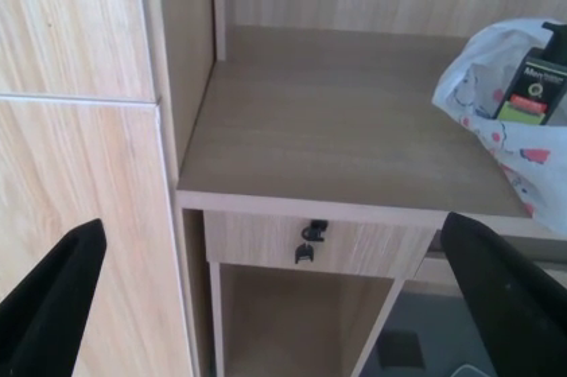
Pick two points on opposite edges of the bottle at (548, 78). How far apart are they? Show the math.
True size ≈ 5.8 cm
Edge pixels: (522, 63), (566, 89)
Apparent size = √((566 − 522)² + (89 − 63)²) = 51 px
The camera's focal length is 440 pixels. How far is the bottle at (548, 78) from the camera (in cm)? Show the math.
Depth = focal length × true size / apparent size = 440 × 5.8 / 51 = 50.0 cm
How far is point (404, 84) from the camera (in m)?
0.637
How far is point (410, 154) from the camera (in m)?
0.540
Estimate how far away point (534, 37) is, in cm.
54.1
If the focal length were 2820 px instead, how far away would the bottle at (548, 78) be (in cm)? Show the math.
Depth = focal length × true size / apparent size = 2820 × 5.8 / 51 = 320.7 cm
